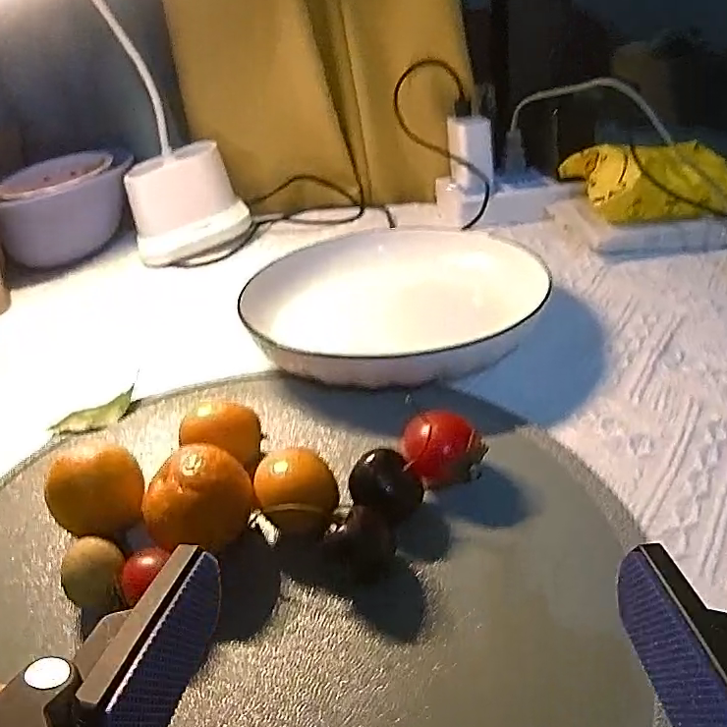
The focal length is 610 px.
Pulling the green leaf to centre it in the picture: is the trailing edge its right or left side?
left
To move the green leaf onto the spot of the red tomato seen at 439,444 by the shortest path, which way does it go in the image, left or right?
right
